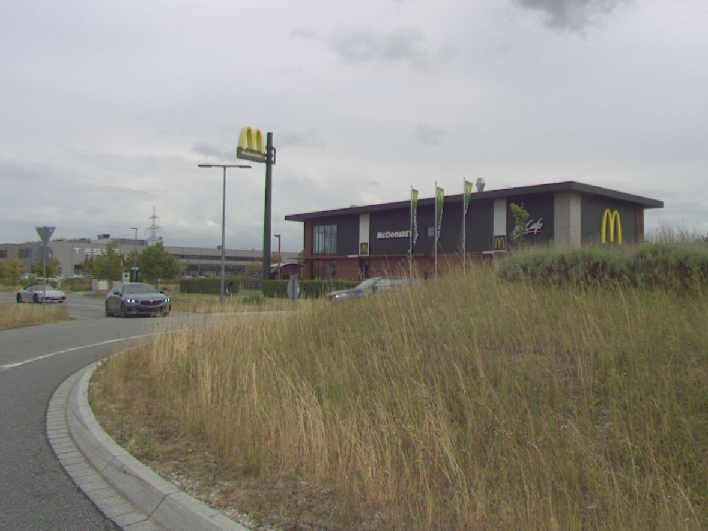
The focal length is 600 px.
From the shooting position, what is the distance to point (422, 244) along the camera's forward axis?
2379 inches

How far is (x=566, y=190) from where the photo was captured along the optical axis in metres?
45.8

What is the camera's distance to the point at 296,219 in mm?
75060

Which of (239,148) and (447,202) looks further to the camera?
(239,148)

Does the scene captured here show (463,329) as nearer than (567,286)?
Yes

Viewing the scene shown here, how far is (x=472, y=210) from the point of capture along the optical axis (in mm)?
55228

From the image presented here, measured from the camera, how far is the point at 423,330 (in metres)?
7.86

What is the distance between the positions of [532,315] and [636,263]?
3508 millimetres

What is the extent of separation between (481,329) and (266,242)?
234ft

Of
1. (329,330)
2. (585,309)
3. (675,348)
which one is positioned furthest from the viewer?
(329,330)

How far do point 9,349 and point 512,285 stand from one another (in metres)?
10.2

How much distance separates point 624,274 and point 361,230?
58.7 metres

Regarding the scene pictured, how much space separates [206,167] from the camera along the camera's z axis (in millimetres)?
29716

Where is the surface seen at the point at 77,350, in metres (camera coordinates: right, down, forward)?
(-5.48, 1.63, 12.36)

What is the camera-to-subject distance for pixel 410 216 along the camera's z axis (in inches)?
2175

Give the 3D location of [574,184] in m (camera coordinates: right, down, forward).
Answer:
(17.23, -6.15, 45.58)

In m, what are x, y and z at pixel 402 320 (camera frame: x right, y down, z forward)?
(0.71, 0.76, 8.62)

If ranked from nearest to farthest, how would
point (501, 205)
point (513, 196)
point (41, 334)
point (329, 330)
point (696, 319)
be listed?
point (696, 319)
point (329, 330)
point (41, 334)
point (513, 196)
point (501, 205)

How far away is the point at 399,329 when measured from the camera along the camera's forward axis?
26.8 ft

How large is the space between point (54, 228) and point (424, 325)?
2122 centimetres

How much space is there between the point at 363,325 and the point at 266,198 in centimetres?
7022

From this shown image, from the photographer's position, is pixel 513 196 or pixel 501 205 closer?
pixel 513 196

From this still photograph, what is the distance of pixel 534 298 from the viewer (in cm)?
881
